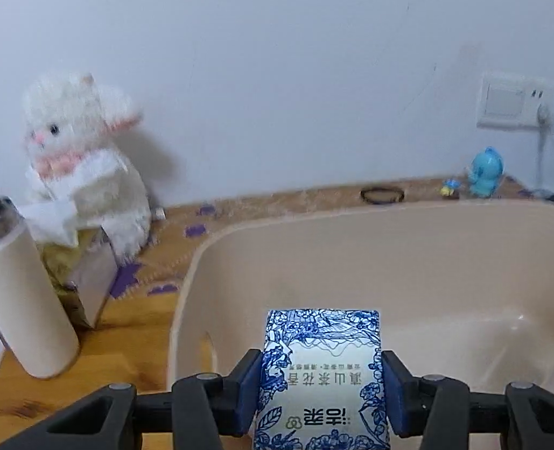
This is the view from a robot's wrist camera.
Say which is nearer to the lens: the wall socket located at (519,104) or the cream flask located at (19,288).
The cream flask

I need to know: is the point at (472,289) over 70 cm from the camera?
No

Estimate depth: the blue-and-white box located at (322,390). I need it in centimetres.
12.8 cm

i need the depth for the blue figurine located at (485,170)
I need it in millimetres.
535 mm

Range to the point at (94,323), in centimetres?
37.0 cm

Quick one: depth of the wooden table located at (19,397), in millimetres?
289 mm

